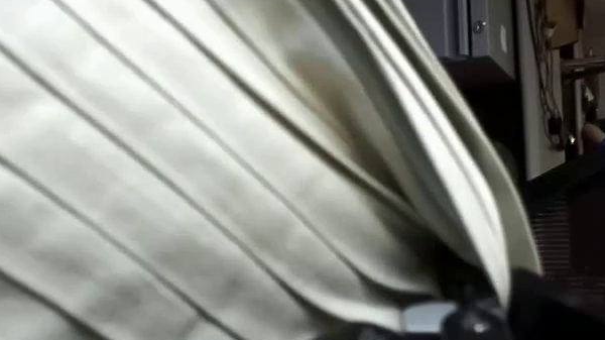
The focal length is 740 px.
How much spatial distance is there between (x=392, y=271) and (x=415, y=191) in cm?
1.8

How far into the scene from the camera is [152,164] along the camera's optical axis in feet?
0.459

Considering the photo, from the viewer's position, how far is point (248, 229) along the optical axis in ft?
0.472

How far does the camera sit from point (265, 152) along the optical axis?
0.147 metres

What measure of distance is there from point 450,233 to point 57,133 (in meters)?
0.077

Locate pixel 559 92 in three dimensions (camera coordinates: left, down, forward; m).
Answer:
(-0.715, -0.215, 2.048)

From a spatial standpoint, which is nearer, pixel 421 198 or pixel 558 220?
pixel 421 198

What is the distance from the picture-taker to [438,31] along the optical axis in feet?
4.639

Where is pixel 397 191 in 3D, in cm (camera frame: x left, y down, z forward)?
(-2.0, 0.4, 15.1)

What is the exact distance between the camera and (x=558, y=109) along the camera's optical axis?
201.0cm

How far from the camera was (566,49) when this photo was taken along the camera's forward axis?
207.2 cm

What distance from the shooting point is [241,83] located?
0.485ft

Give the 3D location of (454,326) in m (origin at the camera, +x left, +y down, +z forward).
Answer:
(-0.026, 0.027, 0.124)

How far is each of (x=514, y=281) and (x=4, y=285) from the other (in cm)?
9.6

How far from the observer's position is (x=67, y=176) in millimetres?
135

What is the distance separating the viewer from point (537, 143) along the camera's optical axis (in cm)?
179.8

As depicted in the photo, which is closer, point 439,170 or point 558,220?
point 439,170

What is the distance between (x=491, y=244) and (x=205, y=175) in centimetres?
5.8

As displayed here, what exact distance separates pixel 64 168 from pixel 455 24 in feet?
4.386

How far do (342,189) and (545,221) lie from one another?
1.326 m

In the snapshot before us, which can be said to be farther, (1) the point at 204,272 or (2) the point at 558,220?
(2) the point at 558,220
